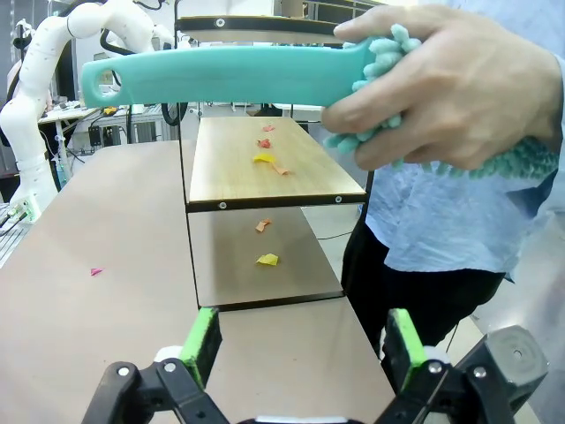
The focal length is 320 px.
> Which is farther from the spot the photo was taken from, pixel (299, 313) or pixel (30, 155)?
Pixel (30, 155).
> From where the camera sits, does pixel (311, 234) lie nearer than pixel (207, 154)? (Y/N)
N.
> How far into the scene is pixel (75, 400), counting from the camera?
262 millimeters.
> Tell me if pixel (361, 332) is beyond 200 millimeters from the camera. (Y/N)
Y.
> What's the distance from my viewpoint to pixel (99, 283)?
432 millimeters.
